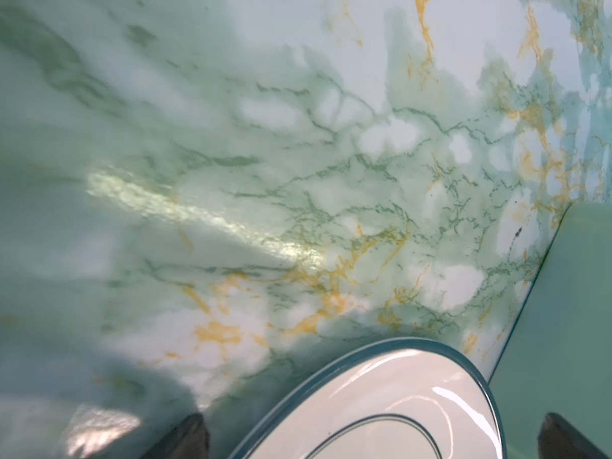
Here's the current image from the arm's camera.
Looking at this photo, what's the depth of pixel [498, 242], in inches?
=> 7.2 inches
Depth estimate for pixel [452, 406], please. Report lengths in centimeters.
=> 14.9 centimeters
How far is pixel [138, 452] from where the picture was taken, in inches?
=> 3.8 inches
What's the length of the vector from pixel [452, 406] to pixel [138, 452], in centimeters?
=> 12.6 centimeters
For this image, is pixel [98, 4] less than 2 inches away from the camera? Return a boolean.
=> False
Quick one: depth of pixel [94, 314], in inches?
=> 3.5 inches
